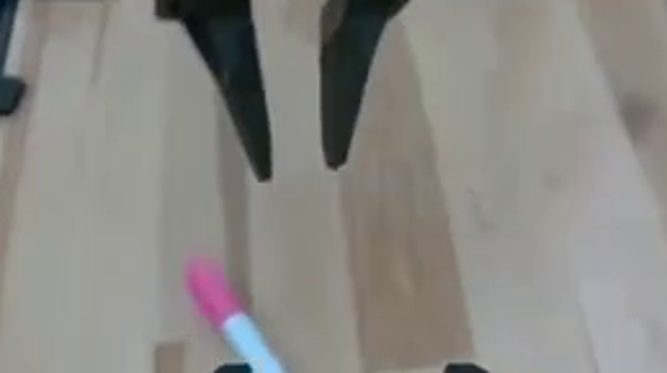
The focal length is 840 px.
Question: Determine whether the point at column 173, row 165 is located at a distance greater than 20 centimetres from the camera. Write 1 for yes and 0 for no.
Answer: 1

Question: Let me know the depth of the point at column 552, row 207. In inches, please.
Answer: 15 inches

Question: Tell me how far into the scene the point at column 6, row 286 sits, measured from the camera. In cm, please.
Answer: 38 centimetres

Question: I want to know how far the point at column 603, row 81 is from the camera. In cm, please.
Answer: 42 centimetres

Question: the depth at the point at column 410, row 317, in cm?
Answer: 35 centimetres

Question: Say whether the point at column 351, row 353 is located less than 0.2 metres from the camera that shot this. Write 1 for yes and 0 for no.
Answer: 0

